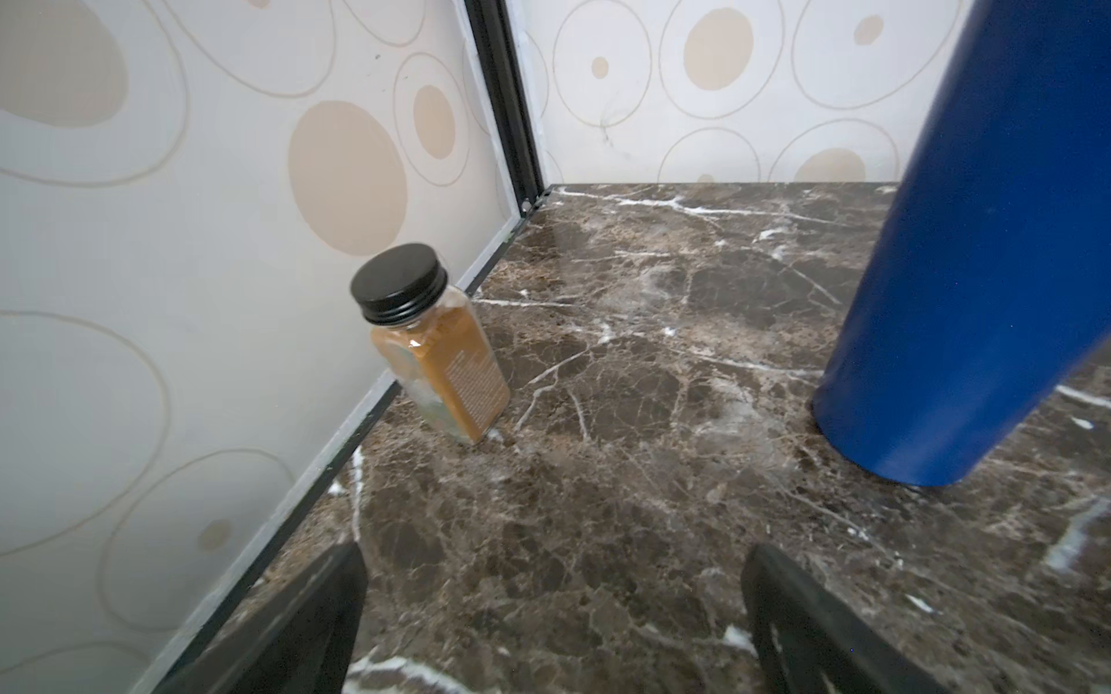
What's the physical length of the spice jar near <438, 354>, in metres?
0.107
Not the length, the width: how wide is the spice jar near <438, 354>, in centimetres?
5.1
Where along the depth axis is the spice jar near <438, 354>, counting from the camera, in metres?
0.192
